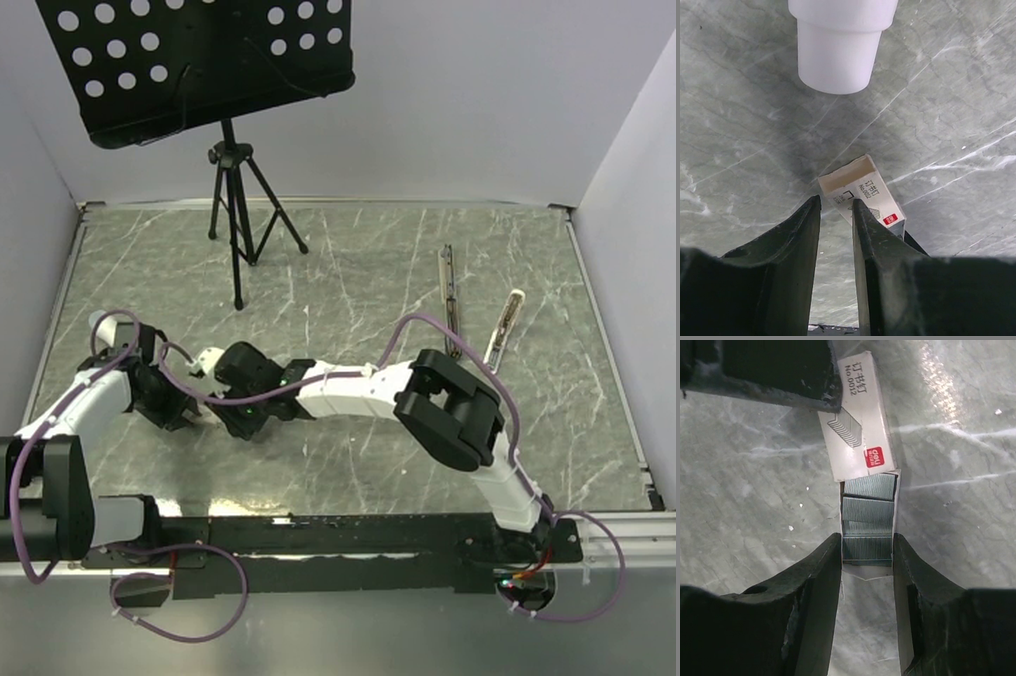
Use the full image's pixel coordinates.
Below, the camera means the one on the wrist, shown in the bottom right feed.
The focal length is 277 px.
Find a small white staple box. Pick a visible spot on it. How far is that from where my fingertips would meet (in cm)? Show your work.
Where the fingertips would meet: at (867, 540), depth ≈ 14.9 cm
Small white staple box: at (858, 424), depth ≈ 13.2 cm
Forward = object depth - fingertip depth = 13.2 - 14.9 = -1.7 cm
Right of the fingertips ≈ -0.4 cm
Down from the fingertips ≈ -5.8 cm
Distance = sqrt(forward^2 + right^2 + down^2) = sqrt((-1.7)^2 + (-0.4)^2 + (-5.8)^2) = 6.1 cm
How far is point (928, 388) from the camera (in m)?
0.134
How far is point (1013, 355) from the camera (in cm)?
12.5
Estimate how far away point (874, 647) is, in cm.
16.8
